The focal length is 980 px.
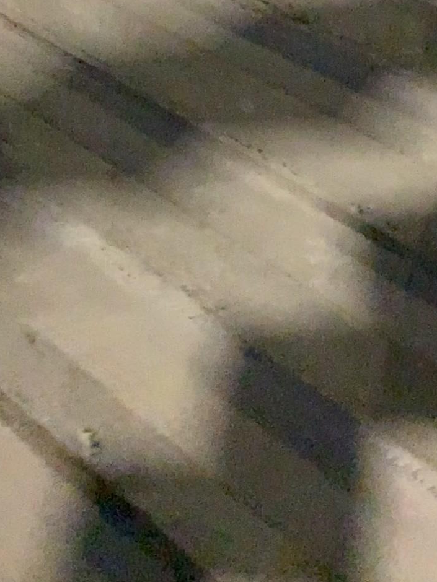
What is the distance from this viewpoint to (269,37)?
6.74ft

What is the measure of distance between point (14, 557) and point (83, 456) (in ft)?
0.63

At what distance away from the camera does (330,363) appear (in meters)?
1.67

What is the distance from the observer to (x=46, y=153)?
1.91 m

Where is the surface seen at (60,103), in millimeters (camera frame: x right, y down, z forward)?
(-323, -384, 1969)

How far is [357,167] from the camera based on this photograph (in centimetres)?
176

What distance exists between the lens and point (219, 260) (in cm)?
171

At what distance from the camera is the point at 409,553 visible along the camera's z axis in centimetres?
145

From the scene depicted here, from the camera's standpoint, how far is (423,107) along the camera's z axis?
6.15ft

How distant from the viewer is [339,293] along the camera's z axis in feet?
5.43

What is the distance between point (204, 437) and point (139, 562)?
0.68 feet

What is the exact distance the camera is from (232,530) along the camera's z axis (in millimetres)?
1487

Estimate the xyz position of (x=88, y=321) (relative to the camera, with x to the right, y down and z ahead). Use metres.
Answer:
(-0.22, 0.05, 1.70)

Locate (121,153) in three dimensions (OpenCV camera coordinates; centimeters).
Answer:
(-19, -26, 185)
